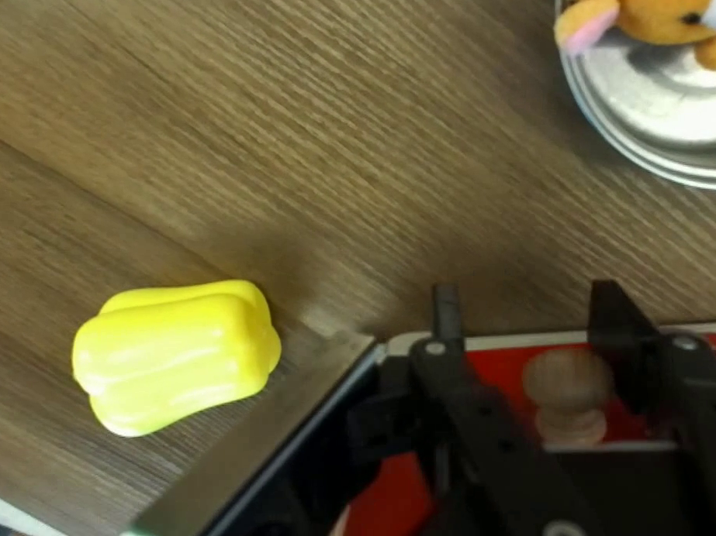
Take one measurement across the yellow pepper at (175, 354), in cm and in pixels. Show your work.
Physical size ~ 4.8 cm
Edges: (150, 288), (197, 412)
Apparent size = sqrt((197 - 150)**2 + (412 - 288)**2) = 133 px
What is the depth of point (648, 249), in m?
0.198
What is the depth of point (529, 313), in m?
0.211
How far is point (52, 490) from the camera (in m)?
0.265
